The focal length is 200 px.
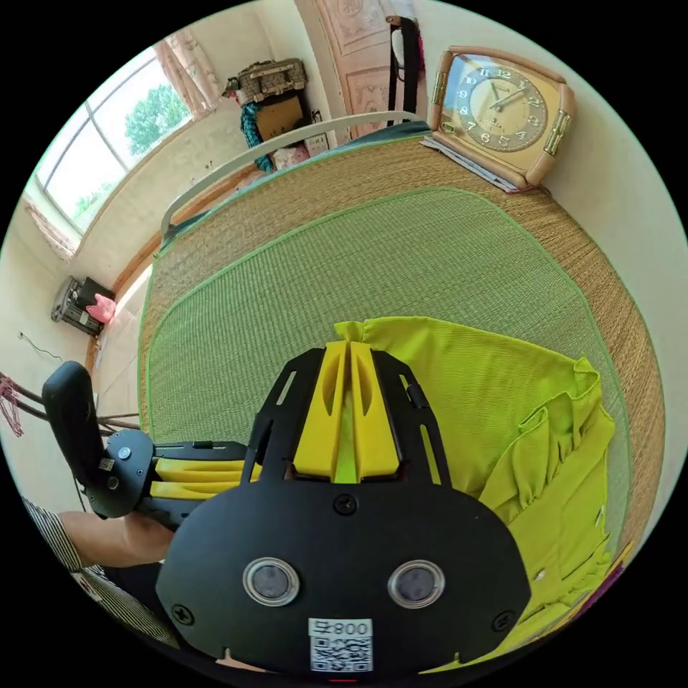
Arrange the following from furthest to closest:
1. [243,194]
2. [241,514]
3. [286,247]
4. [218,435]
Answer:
[243,194] > [286,247] > [218,435] > [241,514]

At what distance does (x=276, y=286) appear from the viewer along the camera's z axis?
173mm

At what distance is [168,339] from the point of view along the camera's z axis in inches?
7.19

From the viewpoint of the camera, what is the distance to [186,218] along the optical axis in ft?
1.004

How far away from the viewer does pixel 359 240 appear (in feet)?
0.583

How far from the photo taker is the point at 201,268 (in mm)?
209

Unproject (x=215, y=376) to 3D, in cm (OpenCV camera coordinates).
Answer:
(-11.5, 2.3, 15.4)

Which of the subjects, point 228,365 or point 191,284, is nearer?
point 228,365

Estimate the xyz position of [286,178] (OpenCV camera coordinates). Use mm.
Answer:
(-97, -280, 247)

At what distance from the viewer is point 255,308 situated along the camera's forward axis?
16.8 centimetres

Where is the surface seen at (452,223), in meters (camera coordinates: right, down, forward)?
(0.115, -0.136, 0.172)

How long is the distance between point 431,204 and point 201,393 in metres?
0.313

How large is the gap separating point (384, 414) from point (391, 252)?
151mm

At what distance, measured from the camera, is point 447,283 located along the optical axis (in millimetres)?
155

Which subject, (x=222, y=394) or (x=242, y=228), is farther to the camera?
(x=242, y=228)

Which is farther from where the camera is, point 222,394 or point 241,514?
point 222,394

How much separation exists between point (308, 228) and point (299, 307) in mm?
98

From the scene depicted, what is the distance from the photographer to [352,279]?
0.546ft

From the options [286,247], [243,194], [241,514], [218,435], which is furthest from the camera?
[243,194]

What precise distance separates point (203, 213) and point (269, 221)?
0.235m

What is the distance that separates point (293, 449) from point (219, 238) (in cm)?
29.6

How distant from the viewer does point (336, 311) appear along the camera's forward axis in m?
0.161

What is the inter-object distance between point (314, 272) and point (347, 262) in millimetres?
31
